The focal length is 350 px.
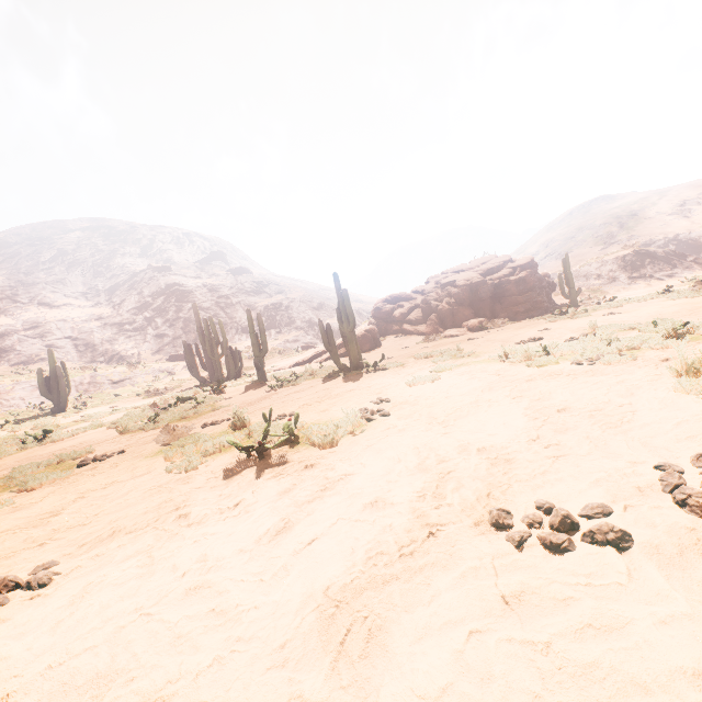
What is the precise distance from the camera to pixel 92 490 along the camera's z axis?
5109 millimetres

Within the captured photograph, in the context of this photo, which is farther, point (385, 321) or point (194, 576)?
point (385, 321)

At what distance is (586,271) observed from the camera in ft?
107

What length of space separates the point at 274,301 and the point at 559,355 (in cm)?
5448

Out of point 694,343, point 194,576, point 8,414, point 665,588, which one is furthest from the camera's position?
point 8,414

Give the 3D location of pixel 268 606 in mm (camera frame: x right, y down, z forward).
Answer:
(-483, 1489, 2049)

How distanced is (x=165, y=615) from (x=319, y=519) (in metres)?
1.20

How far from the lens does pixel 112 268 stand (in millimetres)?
74000

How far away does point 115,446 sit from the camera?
27.3 feet

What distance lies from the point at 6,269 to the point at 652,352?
98.3 m

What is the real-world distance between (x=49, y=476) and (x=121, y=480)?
206cm

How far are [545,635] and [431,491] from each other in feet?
4.74

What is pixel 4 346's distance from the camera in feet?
151

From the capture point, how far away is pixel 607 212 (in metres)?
66.5

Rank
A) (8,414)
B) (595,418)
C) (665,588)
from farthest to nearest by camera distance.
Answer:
1. (8,414)
2. (595,418)
3. (665,588)

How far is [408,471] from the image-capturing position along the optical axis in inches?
138

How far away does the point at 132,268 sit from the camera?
73500 millimetres

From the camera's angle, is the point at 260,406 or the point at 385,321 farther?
the point at 385,321

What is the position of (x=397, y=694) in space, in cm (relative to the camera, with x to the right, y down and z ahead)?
(19, 137, 140)

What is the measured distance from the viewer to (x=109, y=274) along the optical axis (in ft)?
238

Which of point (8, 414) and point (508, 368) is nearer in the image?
point (508, 368)

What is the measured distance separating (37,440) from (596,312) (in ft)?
73.3

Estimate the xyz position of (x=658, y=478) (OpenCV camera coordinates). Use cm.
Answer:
(212, 88, 242)
